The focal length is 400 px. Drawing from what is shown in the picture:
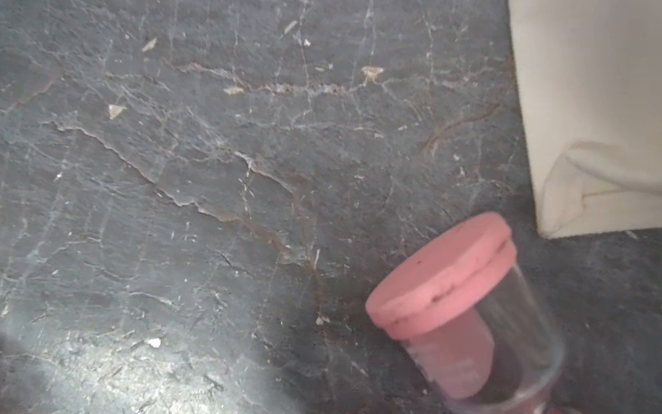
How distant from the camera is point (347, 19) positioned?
5.48 inches

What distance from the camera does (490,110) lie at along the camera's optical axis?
136 millimetres

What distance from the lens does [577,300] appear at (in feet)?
0.428

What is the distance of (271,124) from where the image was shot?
0.137m

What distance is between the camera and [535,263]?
0.431 ft

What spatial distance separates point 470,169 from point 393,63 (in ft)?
0.136

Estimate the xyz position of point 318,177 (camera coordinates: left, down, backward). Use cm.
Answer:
(0.5, -0.9, -13.5)

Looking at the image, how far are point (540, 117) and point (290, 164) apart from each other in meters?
0.081

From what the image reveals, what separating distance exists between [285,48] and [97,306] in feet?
0.343

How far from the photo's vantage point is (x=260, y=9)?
14.0 cm

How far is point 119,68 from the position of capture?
139mm

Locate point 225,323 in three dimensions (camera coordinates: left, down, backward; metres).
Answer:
(0.036, 0.037, -0.131)

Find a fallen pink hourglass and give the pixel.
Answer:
(482, 331)

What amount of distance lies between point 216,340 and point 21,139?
0.312 feet

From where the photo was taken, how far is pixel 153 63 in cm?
13.9
